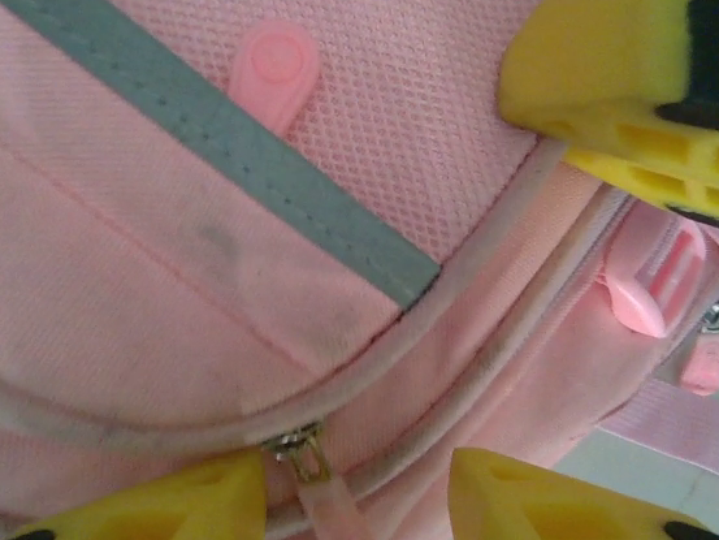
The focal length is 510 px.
Operator: Checking: how far is the surface at (x=548, y=397) from the surface at (x=255, y=505)?
Robot: 0.09 meters
Operator: Where along the depth axis is the surface at (x=499, y=482), counting from the camera?
Robot: 0.08 meters
Operator: Quick sanity check: the surface at (x=255, y=505) more than 0.15 meters out from the camera? Return a boolean.
Robot: false
